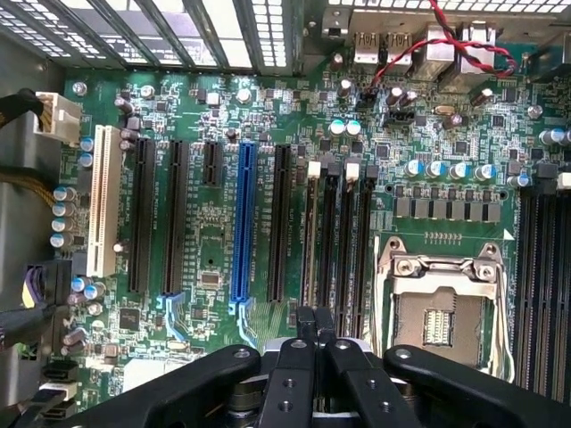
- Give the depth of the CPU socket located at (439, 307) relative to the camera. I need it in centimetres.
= 20.1
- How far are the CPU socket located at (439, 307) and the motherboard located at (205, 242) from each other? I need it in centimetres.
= 14.1
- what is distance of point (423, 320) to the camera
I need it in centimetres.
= 20.1
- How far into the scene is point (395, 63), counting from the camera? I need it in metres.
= 0.189
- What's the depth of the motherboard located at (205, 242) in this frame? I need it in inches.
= 8.2
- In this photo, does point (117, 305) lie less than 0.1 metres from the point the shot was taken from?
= no
